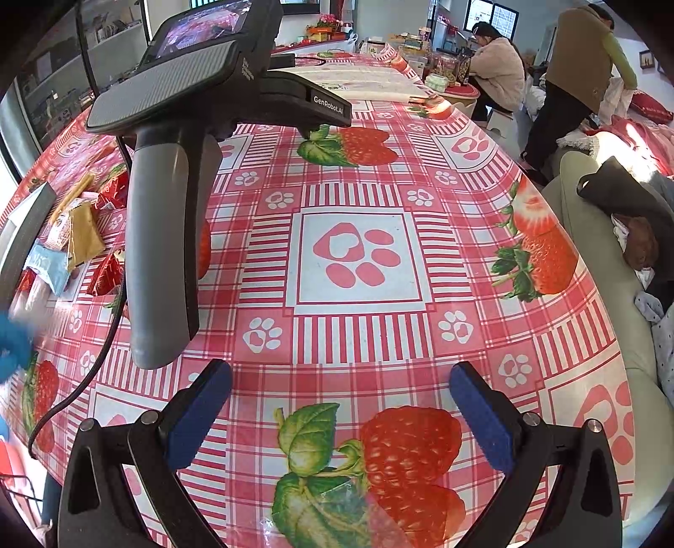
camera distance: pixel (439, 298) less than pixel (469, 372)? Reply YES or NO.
NO
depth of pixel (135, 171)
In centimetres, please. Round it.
7
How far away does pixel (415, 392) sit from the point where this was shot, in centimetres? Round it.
11
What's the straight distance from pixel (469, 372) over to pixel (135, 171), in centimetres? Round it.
16
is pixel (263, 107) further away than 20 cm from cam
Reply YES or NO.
NO
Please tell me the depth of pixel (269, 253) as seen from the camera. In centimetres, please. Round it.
14
